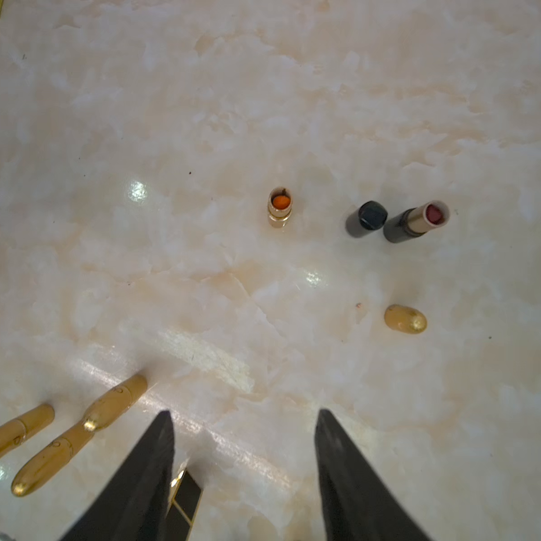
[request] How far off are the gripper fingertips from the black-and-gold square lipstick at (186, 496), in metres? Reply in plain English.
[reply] The distance from the fingertips to the black-and-gold square lipstick at (186, 496) is 0.186 m.
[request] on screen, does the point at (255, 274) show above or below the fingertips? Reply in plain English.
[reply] The point at (255, 274) appears above the fingertips in the picture.
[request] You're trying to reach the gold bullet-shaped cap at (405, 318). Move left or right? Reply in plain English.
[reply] With the gripper as reference, the gold bullet-shaped cap at (405, 318) sits to the right.
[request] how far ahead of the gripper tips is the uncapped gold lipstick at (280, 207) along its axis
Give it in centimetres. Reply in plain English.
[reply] The forward distance from the fingertips along the tool axis to the uncapped gold lipstick at (280, 207) is 13.9 cm.
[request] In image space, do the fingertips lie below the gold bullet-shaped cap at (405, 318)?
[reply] Yes.
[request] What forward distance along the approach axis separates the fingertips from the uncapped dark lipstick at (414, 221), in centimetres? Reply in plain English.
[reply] Counting only the direction the gripper points, the uncapped dark lipstick at (414, 221) is ahead of the jaw tips by 13.4 cm.
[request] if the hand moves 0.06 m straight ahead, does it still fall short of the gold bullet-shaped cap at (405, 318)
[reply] Yes.
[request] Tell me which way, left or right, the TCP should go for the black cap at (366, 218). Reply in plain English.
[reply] To reach the black cap at (366, 218), the hand has to go right.
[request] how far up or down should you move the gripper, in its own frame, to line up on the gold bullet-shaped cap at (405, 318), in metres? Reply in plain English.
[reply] The up/down offset of the gold bullet-shaped cap at (405, 318) from the tool axis, in gripper coordinates, is 0.046 m down.
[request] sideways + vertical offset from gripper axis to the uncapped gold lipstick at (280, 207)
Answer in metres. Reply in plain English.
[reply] To line the gripper up with the uncapped gold lipstick at (280, 207) in its own frame, it should move 0.023 m right and 0.025 m up.
